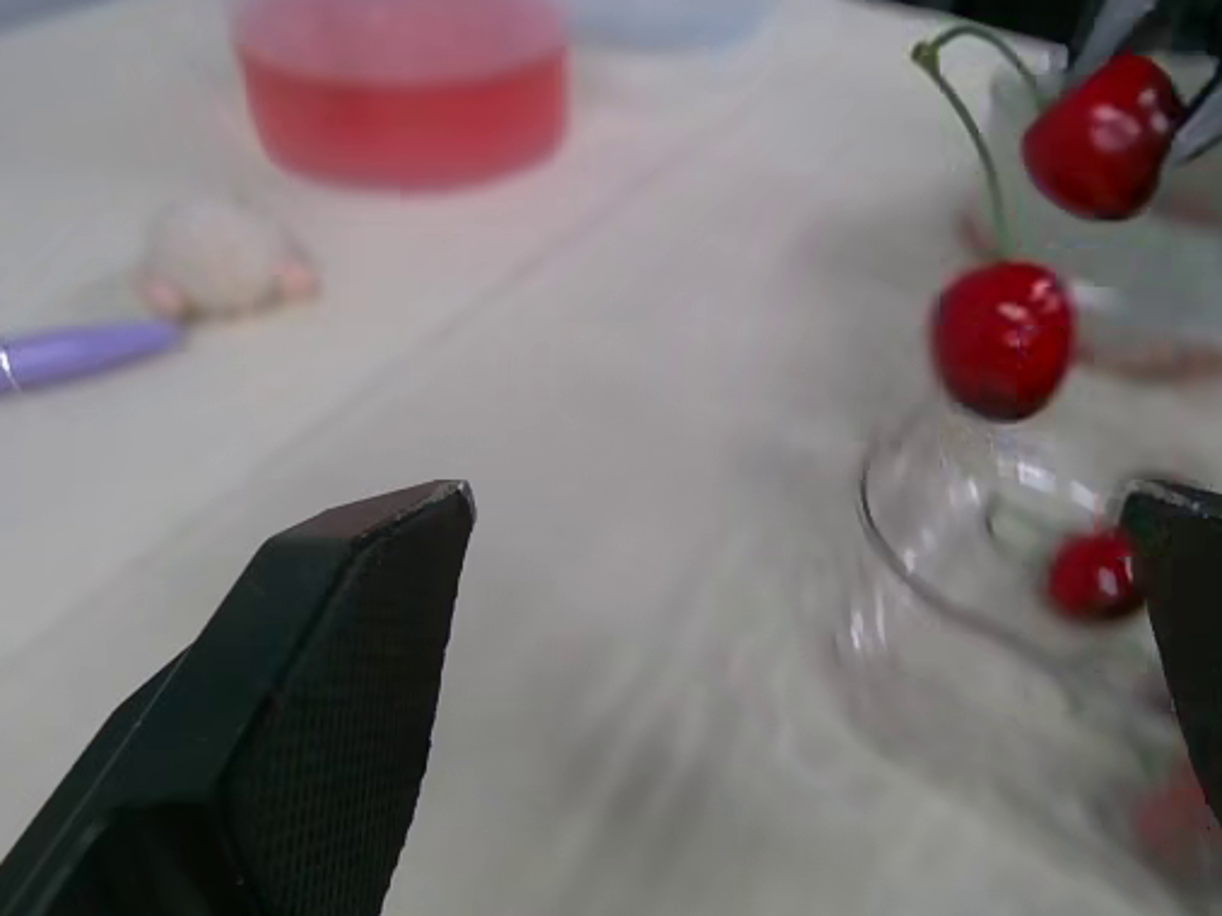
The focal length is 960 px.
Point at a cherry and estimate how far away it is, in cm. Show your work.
Location: (1097, 145)
Edge pixels: (1065, 94), (1156, 184)
Apparent span = sqrt((1156 - 1065)^2 + (184 - 94)^2) = 128 px
Physical span ≈ 2.3 cm
Distance = focal length * physical span / apparent span = 960 * 2.3 / 128 = 17.2 cm
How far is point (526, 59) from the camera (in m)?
0.45
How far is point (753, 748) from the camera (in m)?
0.25
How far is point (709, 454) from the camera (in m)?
0.33
